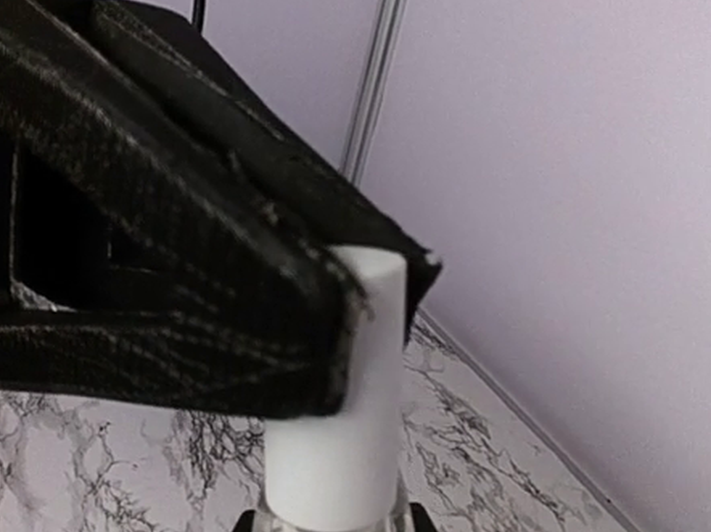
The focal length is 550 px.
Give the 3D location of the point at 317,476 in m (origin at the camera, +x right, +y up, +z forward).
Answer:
(-0.004, -0.025, 0.063)

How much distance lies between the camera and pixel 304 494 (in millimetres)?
64

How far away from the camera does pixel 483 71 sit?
710 mm

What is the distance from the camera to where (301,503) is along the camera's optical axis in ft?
0.211

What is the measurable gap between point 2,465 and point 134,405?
6.51 inches

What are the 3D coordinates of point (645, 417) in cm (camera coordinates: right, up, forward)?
(34.5, -17.9, 58.1)

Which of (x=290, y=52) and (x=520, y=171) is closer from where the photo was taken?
(x=520, y=171)

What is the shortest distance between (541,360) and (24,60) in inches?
28.54

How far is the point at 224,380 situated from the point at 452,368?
728 mm

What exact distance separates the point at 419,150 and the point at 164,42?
2.563 ft

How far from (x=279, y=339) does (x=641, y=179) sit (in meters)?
0.608

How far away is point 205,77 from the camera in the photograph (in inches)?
2.83

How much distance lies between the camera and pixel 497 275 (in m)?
0.746

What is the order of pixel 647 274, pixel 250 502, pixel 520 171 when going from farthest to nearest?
pixel 520 171
pixel 647 274
pixel 250 502

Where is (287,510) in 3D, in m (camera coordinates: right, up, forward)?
(-0.008, -0.031, 0.065)

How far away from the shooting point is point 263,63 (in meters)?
0.758

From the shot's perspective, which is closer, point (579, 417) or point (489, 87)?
point (579, 417)

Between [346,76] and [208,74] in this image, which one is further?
[346,76]

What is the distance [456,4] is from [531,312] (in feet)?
1.452

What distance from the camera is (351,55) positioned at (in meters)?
0.839

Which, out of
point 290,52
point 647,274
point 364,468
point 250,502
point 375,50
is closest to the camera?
point 364,468

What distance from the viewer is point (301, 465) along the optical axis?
63 mm

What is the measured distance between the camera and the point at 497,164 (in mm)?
717
